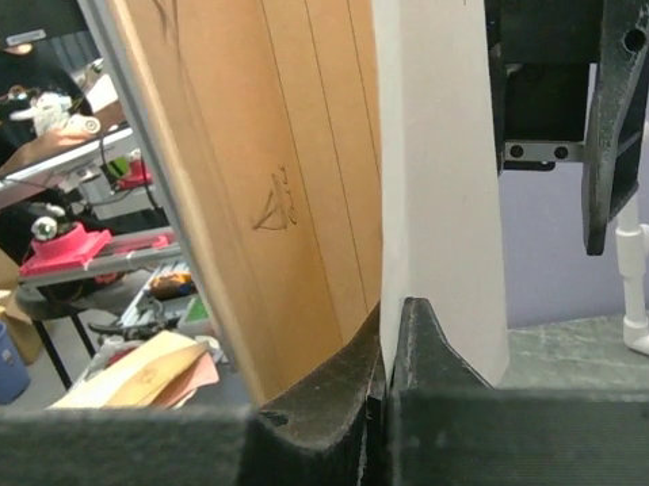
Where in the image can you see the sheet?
[291, 115]

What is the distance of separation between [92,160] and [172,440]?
101.3 cm

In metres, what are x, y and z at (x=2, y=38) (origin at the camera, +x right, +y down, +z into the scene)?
(-0.430, -0.278, 0.876)

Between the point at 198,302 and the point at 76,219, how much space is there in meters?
0.539

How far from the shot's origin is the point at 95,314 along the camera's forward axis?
175.8 centimetres

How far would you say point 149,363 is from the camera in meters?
0.920

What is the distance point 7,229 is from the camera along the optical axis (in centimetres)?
158.5

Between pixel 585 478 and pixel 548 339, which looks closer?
pixel 585 478

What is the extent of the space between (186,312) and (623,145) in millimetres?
974

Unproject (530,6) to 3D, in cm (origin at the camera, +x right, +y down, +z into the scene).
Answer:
(8.3, -9.7, 22.7)

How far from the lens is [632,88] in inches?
7.80

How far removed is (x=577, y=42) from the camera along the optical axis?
227 mm

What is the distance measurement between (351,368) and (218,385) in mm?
883

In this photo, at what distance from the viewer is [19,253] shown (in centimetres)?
158.7

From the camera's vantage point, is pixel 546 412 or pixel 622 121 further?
pixel 622 121

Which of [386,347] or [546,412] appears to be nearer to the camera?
[546,412]

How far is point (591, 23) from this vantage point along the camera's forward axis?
22.2cm

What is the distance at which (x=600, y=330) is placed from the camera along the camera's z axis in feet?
2.657
